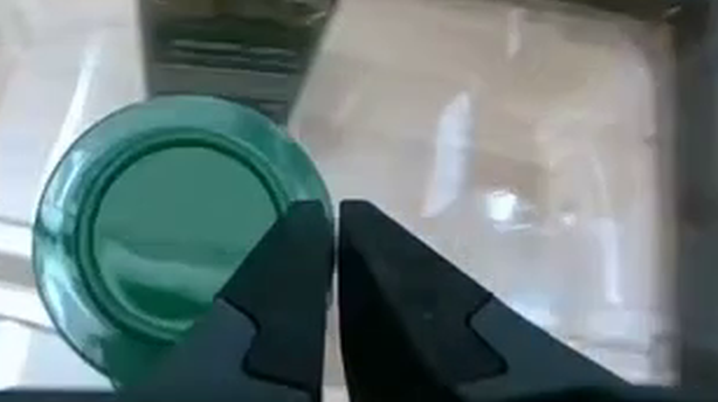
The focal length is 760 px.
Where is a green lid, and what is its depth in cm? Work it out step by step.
Location: (181, 178)
Endpoints: (49, 309), (267, 122)
Apparent size = √((267 - 49)² + (309 - 122)²) = 287 px
Actual size ≈ 4.2 cm
Distance = focal length × actual size / apparent size = 760 × 4.2 / 287 = 11.1 cm
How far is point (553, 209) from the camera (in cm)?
23.6
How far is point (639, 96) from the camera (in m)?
0.253
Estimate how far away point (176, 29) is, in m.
0.168
